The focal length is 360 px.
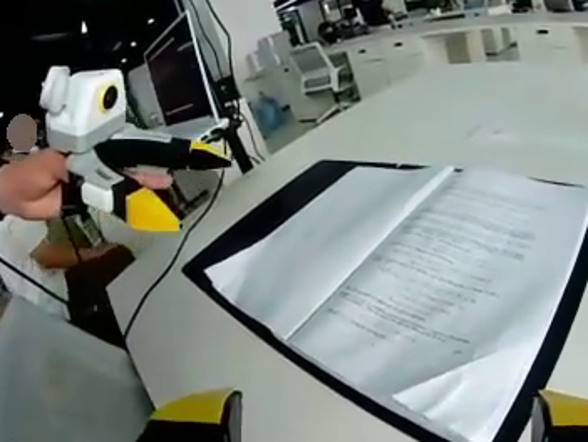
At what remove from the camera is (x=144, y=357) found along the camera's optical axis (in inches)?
15.10

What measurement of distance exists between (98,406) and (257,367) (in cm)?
22.1

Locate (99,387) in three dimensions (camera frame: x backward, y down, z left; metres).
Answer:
(-0.346, 0.187, 0.247)

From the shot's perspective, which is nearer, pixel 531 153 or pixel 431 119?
pixel 531 153

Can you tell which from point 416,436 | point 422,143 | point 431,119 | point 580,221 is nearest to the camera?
point 416,436

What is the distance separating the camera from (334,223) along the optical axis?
17.21 inches

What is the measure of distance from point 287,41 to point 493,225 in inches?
157.48

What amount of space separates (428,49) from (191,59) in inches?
94.40

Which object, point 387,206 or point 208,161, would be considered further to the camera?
point 387,206

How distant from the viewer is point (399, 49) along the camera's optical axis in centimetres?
249.8

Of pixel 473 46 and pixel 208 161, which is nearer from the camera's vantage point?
pixel 208 161

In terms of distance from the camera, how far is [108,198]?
0.259 meters

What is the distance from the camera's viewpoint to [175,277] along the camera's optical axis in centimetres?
51.4

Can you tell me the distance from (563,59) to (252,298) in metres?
2.358

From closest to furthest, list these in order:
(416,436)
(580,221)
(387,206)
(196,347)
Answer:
1. (416,436)
2. (580,221)
3. (196,347)
4. (387,206)

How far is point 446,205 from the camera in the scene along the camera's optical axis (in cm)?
35.4

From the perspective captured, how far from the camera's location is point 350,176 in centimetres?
54.3

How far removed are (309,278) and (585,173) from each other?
0.350m

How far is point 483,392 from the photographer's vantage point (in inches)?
6.92

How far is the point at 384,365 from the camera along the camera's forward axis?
9.09 inches

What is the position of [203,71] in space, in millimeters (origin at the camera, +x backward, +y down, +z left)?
(-628, -285, 186)

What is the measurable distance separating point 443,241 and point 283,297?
0.167 metres

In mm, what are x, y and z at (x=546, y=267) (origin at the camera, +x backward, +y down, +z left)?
(-233, 36, -204)
